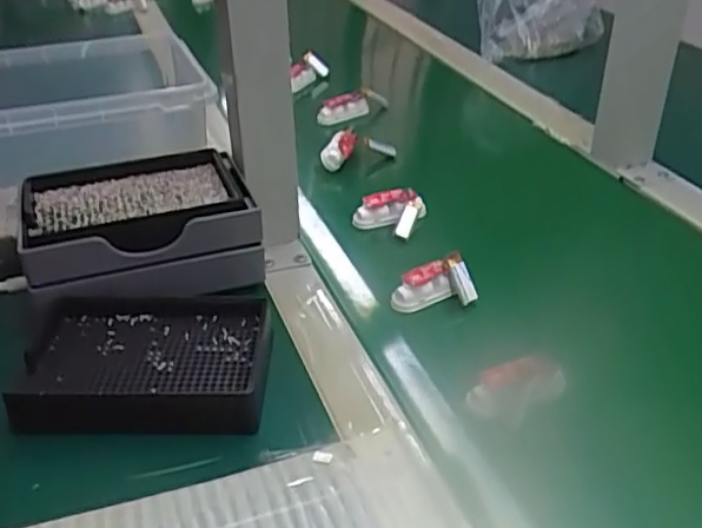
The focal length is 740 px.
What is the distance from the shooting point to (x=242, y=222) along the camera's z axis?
48.9 cm

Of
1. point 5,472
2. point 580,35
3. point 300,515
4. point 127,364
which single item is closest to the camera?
point 300,515

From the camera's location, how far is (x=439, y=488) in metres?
0.38

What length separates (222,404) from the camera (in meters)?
0.40

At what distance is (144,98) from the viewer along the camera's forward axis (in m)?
0.51

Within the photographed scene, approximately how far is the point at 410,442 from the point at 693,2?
1.430ft

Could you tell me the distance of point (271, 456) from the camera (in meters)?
0.40

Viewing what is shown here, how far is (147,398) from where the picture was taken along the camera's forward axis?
39.8 cm

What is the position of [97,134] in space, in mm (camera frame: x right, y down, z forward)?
(-178, -90, 518)

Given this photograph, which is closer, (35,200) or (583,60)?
(35,200)

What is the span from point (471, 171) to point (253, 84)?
24.96 inches

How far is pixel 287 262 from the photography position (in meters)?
0.55

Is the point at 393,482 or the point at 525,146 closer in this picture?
the point at 393,482

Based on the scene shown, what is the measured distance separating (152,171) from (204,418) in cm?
21.6

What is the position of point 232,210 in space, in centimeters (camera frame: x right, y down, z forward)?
(-7.7, -3.5, 48.2)

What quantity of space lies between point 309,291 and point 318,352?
70 millimetres

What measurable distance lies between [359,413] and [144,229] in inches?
7.22

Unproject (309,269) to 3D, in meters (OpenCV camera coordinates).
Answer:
(-0.031, 0.004, 0.547)

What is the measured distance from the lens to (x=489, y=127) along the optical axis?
103.4 centimetres

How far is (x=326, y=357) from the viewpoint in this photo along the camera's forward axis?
458 mm

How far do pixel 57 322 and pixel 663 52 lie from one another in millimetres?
525

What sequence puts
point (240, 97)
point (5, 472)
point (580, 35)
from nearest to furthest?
point (240, 97), point (5, 472), point (580, 35)

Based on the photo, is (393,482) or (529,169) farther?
(529,169)
